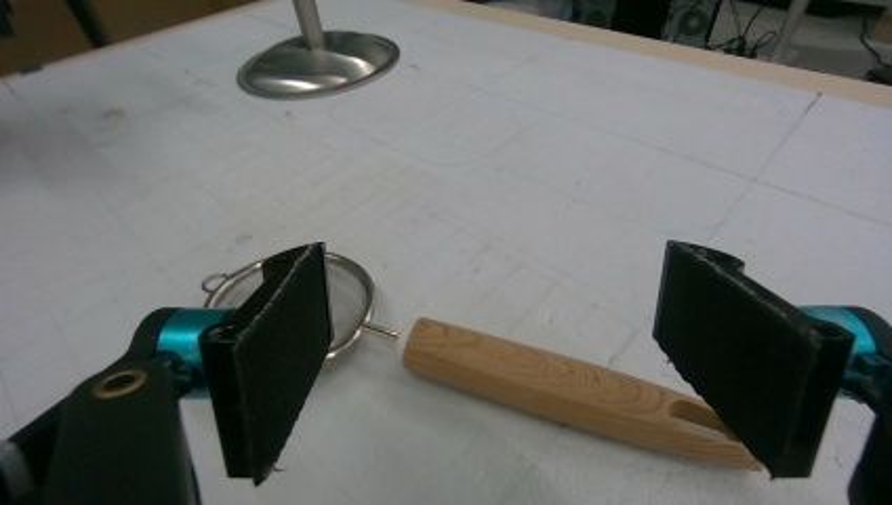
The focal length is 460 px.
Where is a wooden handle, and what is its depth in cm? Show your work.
Location: (550, 384)
Edge pixels: (577, 425), (595, 366)
Apparent size = sqrt((595 - 577)^2 + (425 - 366)^2) = 62 px
True size: about 2.0 cm
Distance from the camera = focal length * true size / apparent size = 460 * 2.0 / 62 = 14.8 cm
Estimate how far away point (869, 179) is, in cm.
24.0
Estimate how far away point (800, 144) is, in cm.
26.8
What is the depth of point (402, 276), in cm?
21.8
